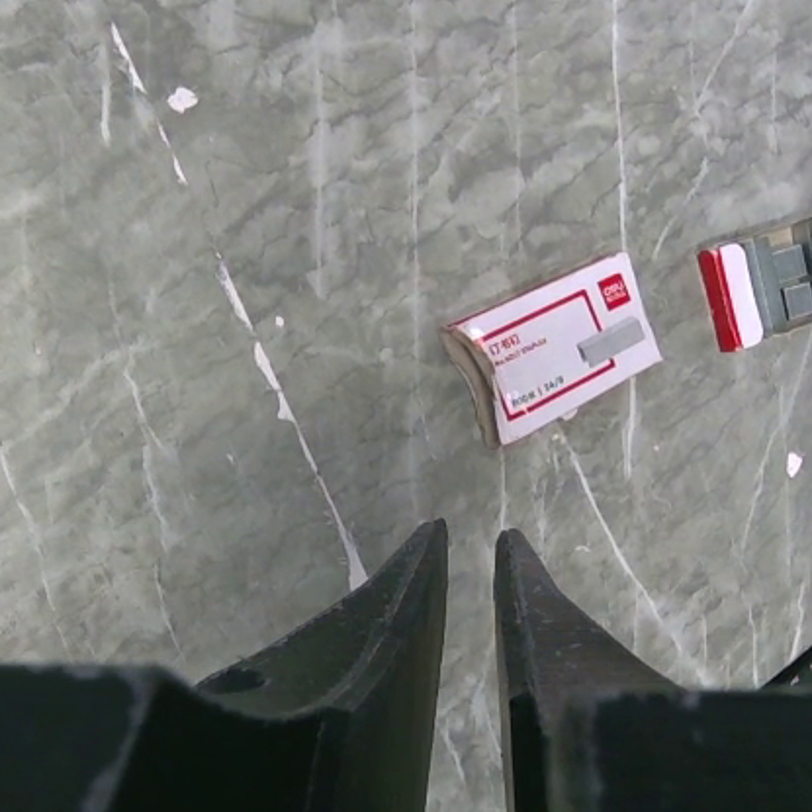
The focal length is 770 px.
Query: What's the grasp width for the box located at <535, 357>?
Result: ~0.039 metres
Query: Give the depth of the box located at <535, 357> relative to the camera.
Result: ~0.233 metres
